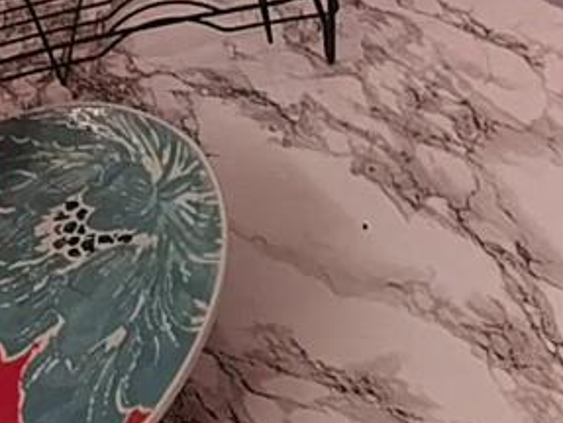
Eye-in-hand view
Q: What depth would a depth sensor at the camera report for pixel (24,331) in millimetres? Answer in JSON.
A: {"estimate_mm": 269}
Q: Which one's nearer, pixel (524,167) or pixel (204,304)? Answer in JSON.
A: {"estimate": "pixel (204,304)"}
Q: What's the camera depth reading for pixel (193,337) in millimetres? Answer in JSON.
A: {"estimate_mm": 232}
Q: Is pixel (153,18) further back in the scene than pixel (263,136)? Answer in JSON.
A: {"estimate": true}
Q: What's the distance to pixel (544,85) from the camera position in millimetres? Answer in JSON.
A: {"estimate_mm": 404}
